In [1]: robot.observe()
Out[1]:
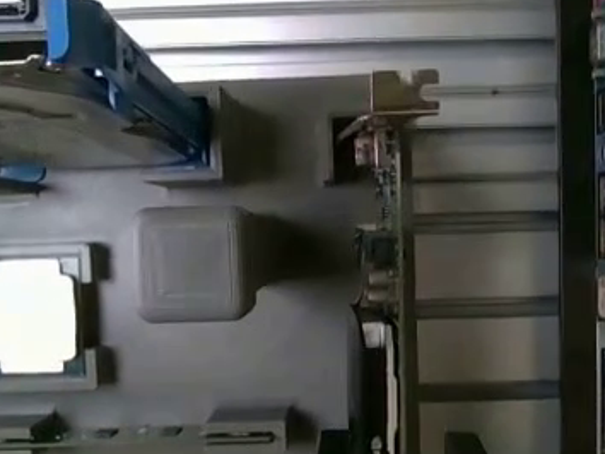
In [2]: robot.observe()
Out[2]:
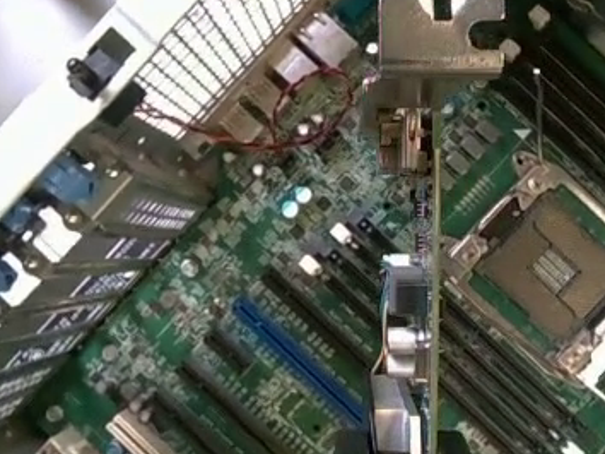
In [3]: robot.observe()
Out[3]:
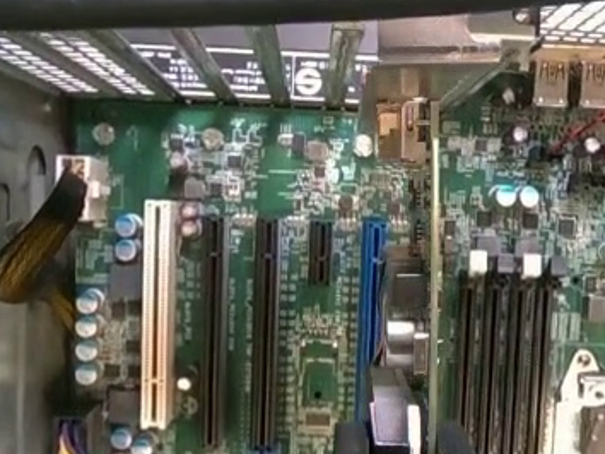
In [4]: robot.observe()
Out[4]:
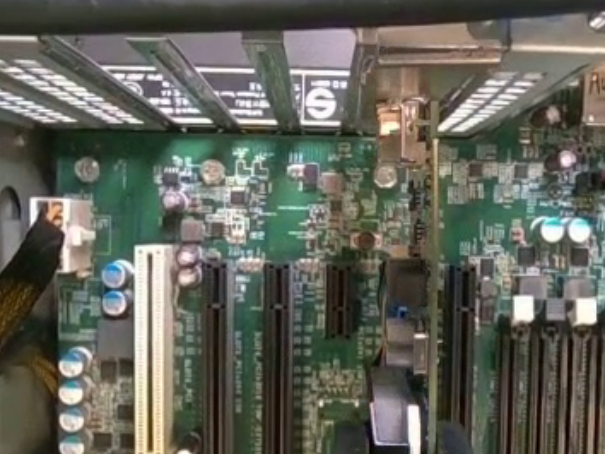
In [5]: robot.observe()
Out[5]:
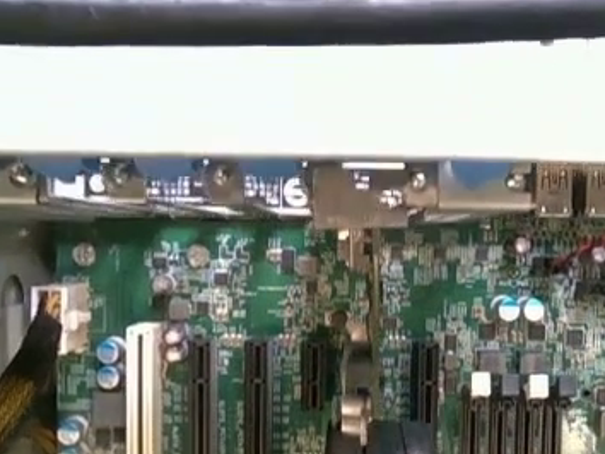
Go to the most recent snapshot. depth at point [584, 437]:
9.6 inches
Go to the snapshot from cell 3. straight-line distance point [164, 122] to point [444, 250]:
4.8 inches
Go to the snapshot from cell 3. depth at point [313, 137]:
10.5 inches
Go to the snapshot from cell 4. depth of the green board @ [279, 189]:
9.1 inches
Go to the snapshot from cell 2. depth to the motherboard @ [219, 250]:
13.2 inches
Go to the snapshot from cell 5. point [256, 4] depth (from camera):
3.3 inches
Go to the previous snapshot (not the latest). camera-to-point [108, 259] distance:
9.1 inches
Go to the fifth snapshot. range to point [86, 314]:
9.6 inches
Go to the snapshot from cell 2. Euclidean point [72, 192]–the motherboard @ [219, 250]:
4.9 inches
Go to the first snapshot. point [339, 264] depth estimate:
12.1 inches
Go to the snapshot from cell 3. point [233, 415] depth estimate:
10.4 inches
